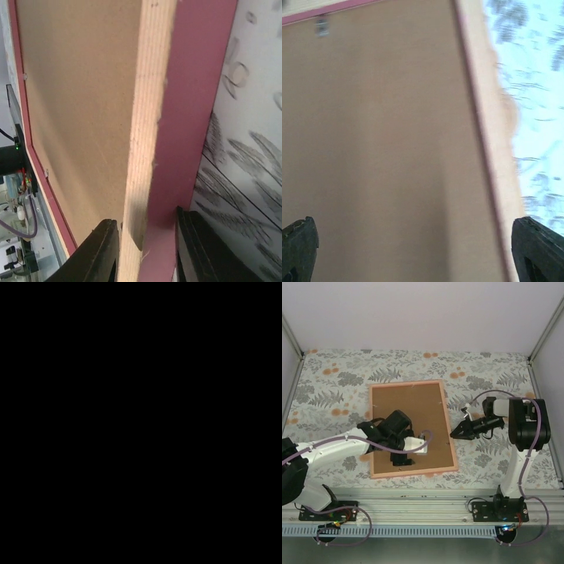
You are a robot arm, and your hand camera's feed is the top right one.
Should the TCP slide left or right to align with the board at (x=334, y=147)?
left
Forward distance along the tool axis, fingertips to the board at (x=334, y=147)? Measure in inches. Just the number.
3.9
